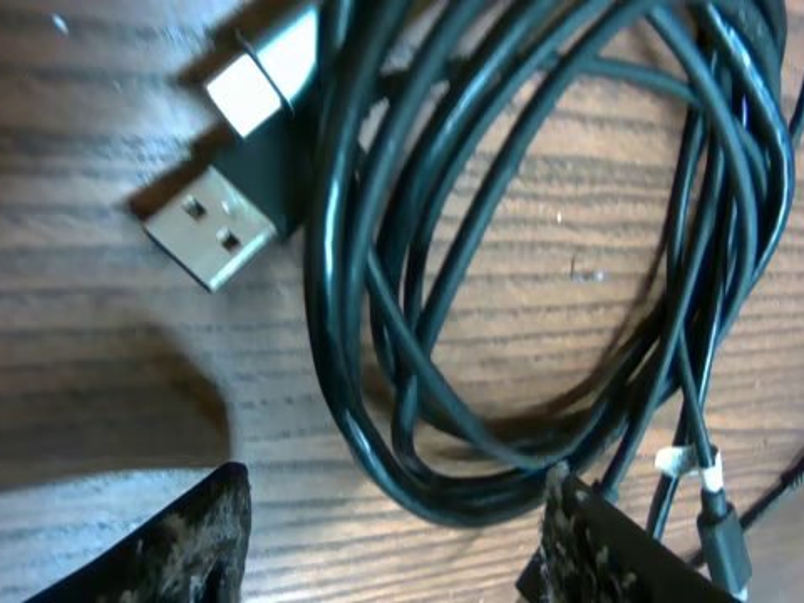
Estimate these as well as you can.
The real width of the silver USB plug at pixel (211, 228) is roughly 1.2 cm.
